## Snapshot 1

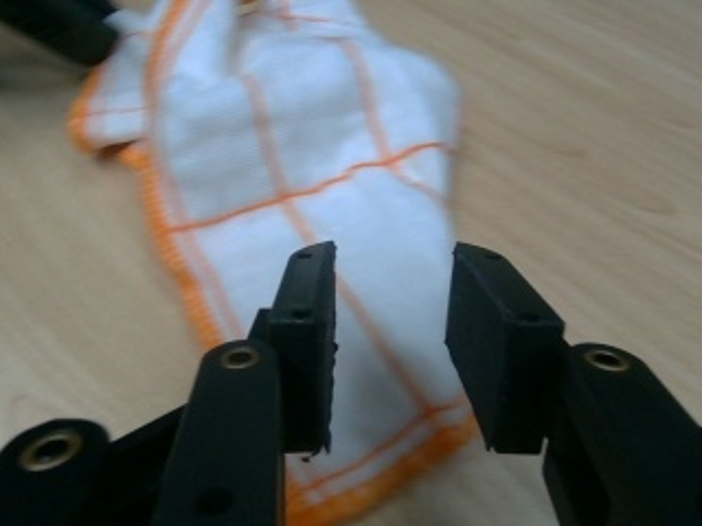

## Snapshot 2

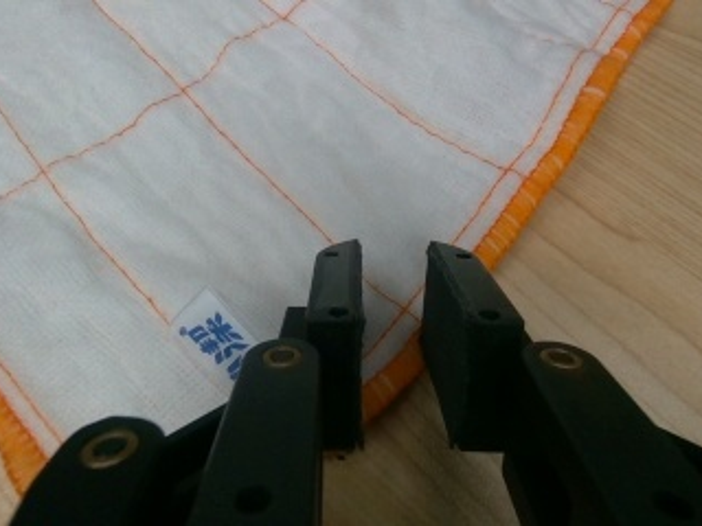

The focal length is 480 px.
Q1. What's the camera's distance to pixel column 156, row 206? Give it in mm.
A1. Roughly 124 millimeters.

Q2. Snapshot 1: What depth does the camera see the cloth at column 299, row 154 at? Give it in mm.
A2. Roughly 173 millimeters.

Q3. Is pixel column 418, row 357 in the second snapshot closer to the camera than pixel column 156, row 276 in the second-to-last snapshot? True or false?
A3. True.

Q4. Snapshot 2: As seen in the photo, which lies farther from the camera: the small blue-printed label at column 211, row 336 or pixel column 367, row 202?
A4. Pixel column 367, row 202.

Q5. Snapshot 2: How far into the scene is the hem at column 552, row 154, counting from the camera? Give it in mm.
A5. Roughly 135 millimeters.

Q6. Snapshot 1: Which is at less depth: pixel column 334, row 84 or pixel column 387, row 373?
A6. Pixel column 387, row 373.

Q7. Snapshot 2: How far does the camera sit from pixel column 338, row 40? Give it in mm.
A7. Roughly 148 millimeters.

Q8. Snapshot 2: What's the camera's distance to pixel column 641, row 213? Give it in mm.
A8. Roughly 129 millimeters.

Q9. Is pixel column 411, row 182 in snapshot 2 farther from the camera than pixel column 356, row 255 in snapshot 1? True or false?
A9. False.

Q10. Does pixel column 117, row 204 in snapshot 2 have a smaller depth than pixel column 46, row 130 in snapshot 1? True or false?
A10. True.

